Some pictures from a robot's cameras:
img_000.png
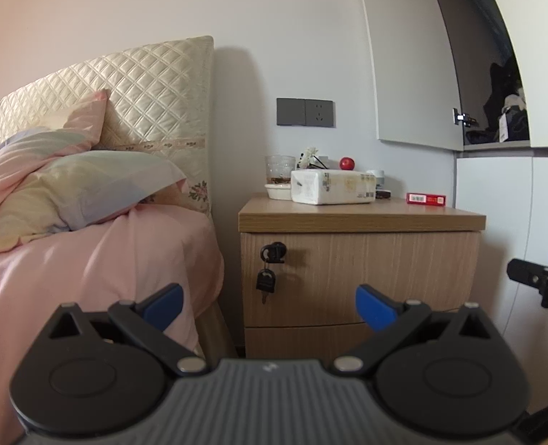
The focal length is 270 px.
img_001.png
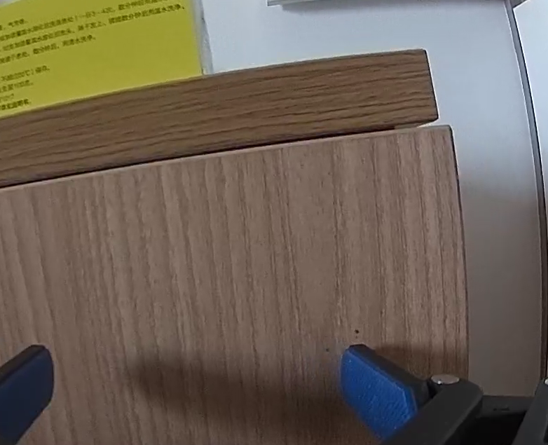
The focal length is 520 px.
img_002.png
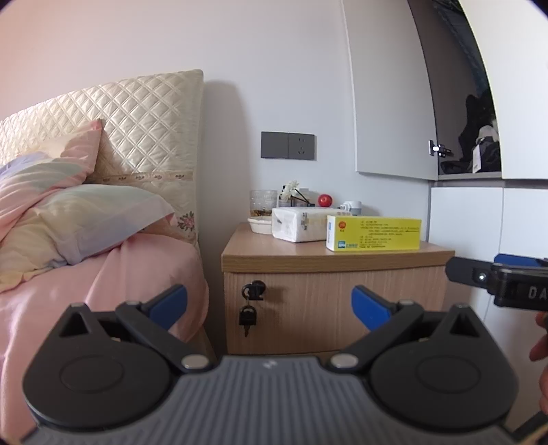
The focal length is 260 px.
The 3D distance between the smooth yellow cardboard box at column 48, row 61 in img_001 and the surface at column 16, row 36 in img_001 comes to 2.0cm.
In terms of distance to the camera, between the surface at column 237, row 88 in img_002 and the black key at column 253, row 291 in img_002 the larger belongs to the surface at column 237, row 88 in img_002.
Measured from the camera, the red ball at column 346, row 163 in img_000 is 50.8cm away.
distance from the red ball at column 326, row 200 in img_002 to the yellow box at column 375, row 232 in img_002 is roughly 17.5cm
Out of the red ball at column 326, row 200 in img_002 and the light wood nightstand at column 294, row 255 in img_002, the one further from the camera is the red ball.
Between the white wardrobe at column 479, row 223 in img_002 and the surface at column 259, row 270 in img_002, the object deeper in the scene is the white wardrobe at column 479, row 223 in img_002.
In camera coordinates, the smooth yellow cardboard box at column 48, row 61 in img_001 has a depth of 18.6cm.
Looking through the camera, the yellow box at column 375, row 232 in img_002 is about 37.8cm away.
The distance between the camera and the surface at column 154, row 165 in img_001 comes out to 15.5cm.
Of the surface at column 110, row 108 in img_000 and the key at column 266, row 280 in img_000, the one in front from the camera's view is the key at column 266, row 280 in img_000.
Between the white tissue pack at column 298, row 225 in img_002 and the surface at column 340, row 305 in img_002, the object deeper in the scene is the white tissue pack at column 298, row 225 in img_002.
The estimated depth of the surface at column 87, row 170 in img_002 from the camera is 51.0cm.
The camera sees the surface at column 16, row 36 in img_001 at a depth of 18.5cm.
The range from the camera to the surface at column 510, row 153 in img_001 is 64.6cm.
